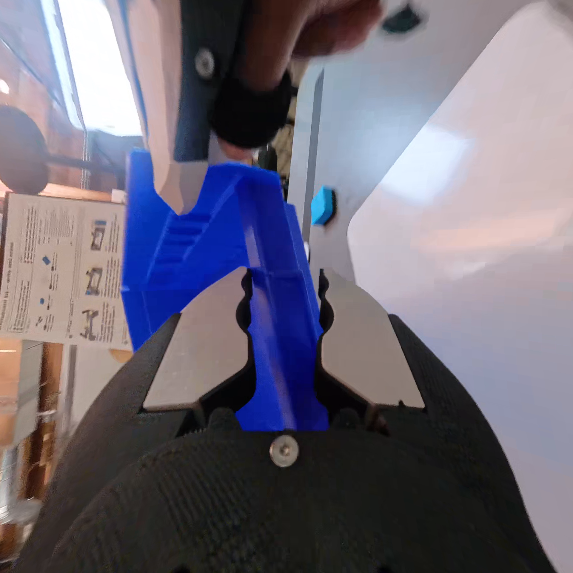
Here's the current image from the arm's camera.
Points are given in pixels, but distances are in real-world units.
The Euclidean distance from the spot at pixel (375, 262) to the spot at pixel (368, 397) measures 243 mm.
The Euclidean distance from the spot at pixel (33, 2) to the spot at pixel (495, 266) measures 5715 mm.
The Euclidean distance from the spot at pixel (340, 265) to the spot at pixel (182, 327) measures 305 mm.
Comparing the spot at pixel (403, 360) with the spot at pixel (495, 266), the nearer to the camera is the spot at pixel (403, 360).
Of the spot at pixel (368, 397) and the spot at pixel (33, 2), the one sitting further away is the spot at pixel (33, 2).
Comparing the spot at pixel (375, 262) and the spot at pixel (182, 327), the smaller distance from the camera belongs to the spot at pixel (182, 327).
The spot at pixel (340, 265) is at a depth of 363 mm.
